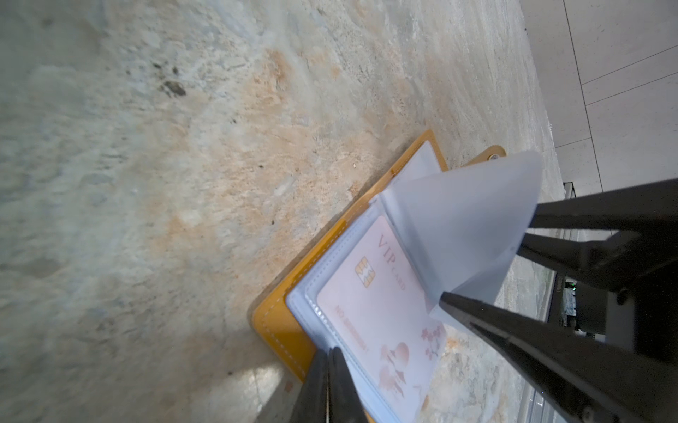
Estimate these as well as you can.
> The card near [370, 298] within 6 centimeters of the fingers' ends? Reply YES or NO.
YES
